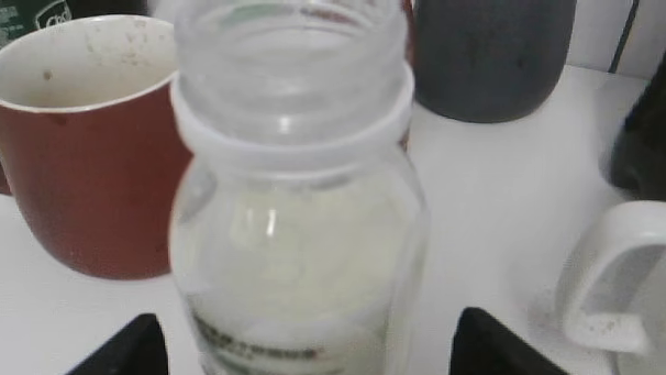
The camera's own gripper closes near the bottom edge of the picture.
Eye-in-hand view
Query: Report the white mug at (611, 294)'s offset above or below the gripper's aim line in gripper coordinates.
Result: down: 0.027m
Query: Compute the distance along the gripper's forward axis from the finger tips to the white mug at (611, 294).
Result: 0.072m
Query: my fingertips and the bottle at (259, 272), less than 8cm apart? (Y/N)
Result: Y
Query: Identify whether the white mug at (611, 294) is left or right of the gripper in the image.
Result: right
